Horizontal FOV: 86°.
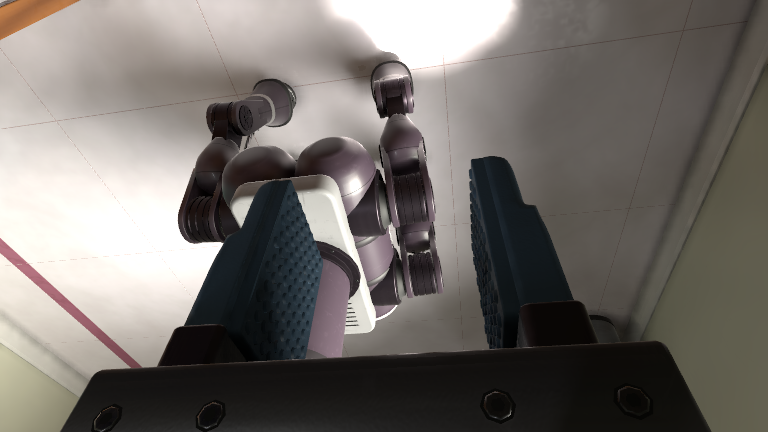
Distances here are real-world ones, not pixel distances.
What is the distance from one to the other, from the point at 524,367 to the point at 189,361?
60mm

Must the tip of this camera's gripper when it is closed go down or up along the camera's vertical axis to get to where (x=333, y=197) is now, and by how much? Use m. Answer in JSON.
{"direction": "up", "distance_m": 0.031}

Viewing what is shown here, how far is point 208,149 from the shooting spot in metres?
0.86

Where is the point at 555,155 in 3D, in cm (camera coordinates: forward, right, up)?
(130.8, 54.0, 19.1)

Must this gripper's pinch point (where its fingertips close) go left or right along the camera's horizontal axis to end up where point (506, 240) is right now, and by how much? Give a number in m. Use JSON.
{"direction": "right", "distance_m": 0.025}

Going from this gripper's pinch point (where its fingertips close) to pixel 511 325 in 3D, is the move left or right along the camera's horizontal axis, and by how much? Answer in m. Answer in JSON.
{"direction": "right", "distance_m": 0.023}

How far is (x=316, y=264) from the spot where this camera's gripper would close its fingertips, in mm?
29

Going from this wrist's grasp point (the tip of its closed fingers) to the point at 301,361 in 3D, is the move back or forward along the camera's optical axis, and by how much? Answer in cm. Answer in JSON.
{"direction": "back", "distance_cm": 6.3}

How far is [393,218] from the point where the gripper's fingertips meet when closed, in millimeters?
635

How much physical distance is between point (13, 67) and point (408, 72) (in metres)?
1.12

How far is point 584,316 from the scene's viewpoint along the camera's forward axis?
0.07 meters

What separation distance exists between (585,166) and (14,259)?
7.457 ft

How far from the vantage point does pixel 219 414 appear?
0.208 feet

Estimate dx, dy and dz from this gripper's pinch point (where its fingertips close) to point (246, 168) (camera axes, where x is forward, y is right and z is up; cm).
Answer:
(60.9, -24.6, 8.5)

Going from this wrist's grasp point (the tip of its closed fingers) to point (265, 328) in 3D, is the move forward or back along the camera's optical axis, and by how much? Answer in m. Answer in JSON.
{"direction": "back", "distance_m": 0.037}

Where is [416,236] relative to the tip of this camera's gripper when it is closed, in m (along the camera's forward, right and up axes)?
(0.817, 0.073, -0.047)

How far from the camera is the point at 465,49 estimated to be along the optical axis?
3.602 feet

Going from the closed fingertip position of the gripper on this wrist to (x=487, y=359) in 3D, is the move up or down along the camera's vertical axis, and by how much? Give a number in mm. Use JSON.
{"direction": "down", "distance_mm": 22}

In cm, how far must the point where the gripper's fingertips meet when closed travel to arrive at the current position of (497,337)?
5.7

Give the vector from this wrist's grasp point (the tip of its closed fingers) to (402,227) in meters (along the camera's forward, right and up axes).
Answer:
(0.829, 0.041, -0.026)
